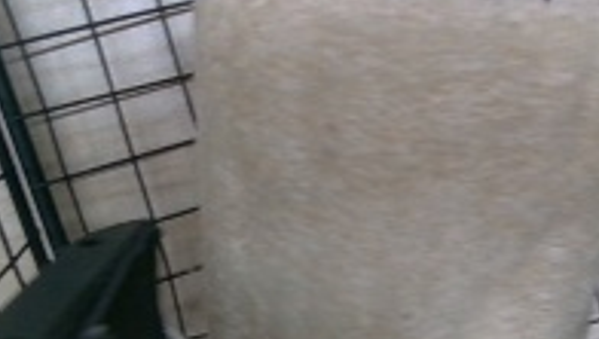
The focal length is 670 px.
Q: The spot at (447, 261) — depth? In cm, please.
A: 7.7 cm
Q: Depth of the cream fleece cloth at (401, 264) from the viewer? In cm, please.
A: 7.8 cm
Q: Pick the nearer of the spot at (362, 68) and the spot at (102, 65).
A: the spot at (362, 68)
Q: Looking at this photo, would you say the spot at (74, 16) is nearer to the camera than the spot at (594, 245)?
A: no
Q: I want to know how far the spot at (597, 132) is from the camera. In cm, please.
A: 7.6 cm
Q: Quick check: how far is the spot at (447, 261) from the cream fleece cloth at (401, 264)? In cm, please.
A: 0.5 cm
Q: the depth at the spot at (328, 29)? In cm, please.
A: 7.5 cm
